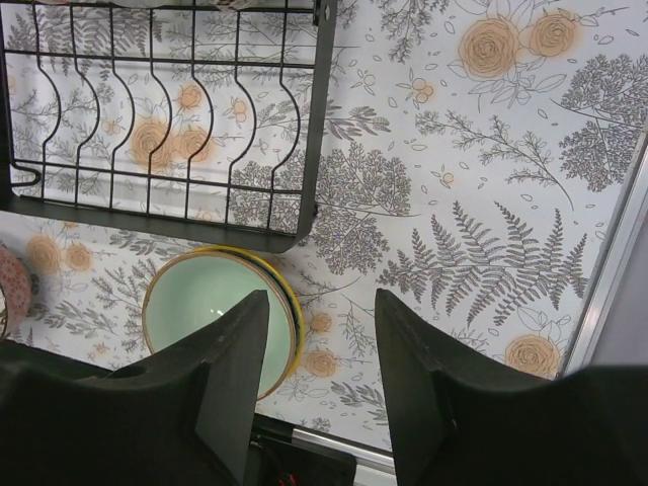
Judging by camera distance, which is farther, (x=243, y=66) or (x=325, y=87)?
(x=243, y=66)

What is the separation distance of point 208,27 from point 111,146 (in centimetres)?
13.5

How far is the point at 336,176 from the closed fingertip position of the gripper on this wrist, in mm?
185

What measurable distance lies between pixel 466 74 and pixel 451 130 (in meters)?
0.04

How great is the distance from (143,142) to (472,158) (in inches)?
10.82

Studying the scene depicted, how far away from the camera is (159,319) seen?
30.2 centimetres

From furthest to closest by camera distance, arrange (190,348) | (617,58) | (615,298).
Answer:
(615,298)
(617,58)
(190,348)

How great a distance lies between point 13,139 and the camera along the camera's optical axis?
1.224 feet

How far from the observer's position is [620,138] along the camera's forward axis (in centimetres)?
27.1

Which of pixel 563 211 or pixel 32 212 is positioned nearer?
pixel 563 211

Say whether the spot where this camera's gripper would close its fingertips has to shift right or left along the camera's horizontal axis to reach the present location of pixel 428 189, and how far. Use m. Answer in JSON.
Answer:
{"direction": "right", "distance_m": 0.082}

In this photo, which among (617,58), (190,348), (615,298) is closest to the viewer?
(190,348)

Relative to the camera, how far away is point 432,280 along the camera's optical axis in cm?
32.0

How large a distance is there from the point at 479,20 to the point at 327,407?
0.34 meters

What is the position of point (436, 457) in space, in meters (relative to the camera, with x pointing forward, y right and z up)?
(0.068, 0.019, -0.036)

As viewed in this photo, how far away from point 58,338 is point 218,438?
428 mm

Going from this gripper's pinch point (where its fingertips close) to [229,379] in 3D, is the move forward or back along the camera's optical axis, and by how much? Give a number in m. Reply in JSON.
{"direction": "back", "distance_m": 0.059}

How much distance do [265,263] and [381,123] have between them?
13.7cm

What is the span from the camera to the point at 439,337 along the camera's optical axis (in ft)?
0.31

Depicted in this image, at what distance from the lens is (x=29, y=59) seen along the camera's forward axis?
352mm

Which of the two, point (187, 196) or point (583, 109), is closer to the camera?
point (583, 109)

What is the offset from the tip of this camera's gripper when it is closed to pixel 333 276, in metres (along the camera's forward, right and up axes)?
(0.188, 0.009, -0.006)

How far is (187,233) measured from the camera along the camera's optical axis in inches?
11.54

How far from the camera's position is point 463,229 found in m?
0.31

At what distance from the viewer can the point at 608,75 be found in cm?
26.5

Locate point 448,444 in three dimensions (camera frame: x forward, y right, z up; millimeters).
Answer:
(62, 19, -31)

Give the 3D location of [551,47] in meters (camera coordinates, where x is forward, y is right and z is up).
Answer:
(0.268, 0.154, 0.136)
